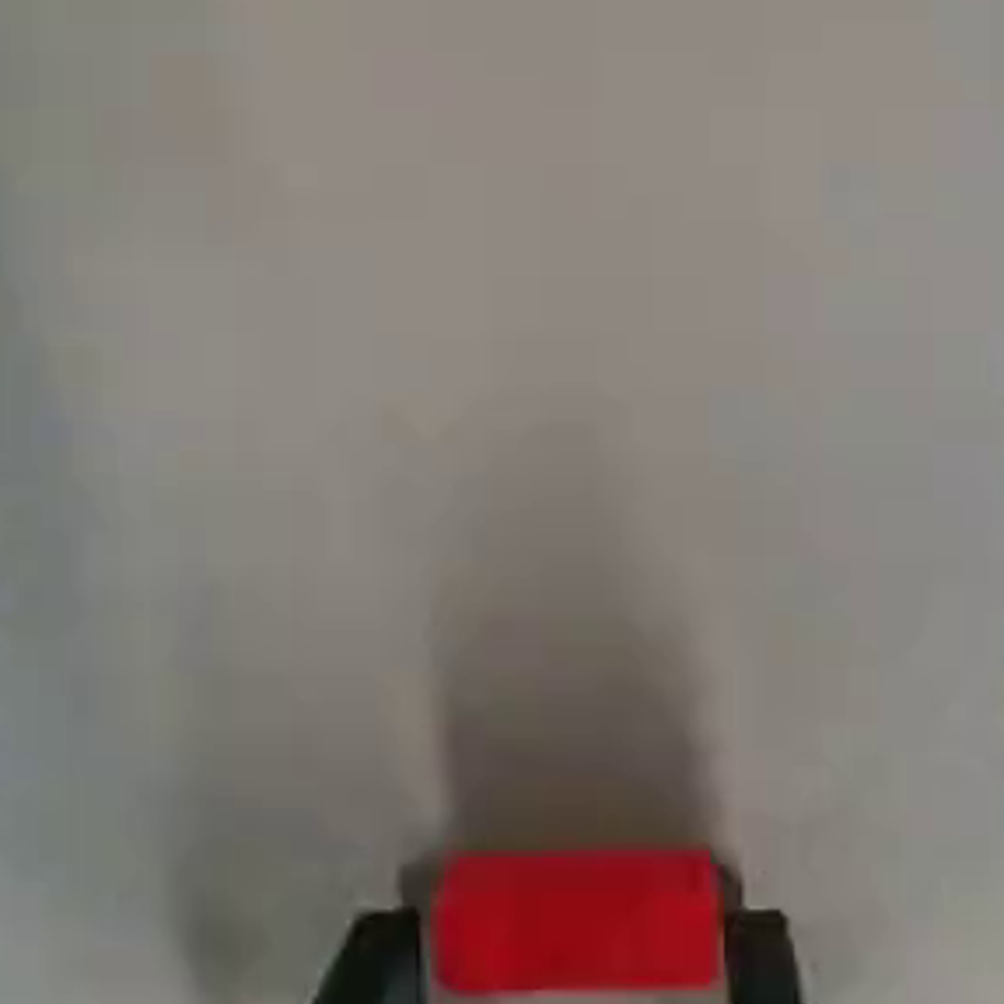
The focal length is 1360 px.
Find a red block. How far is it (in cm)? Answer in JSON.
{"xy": [578, 918], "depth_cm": 14.9}
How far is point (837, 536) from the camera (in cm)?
15.4
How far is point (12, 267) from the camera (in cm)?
14.6
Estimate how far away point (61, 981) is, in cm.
16.0
